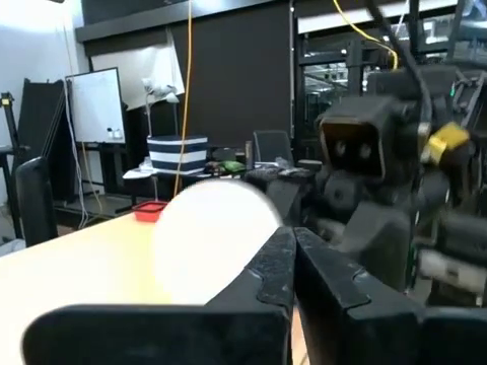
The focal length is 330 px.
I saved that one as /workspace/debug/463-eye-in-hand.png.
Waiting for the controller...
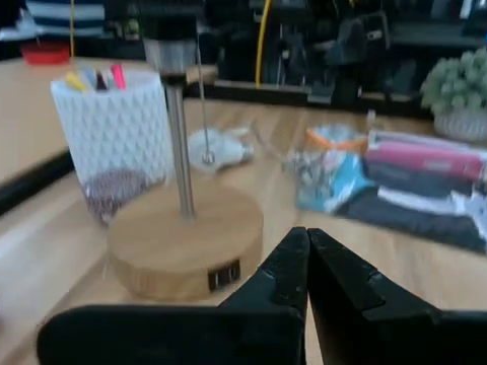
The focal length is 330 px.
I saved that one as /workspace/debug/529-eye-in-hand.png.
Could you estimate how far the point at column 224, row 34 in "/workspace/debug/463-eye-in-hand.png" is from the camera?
3.23 m
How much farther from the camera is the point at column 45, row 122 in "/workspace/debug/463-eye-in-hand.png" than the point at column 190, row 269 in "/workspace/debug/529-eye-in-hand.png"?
2.90 m
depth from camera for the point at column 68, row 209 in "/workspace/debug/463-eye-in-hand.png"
3.35 m
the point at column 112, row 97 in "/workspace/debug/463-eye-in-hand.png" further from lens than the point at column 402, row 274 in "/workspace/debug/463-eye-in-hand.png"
yes
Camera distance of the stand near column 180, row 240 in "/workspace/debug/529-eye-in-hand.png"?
0.27 m
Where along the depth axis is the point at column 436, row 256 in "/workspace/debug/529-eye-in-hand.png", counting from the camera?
0.29 m
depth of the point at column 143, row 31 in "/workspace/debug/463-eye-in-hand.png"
3.55 m
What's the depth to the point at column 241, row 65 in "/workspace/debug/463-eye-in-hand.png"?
3.22 m
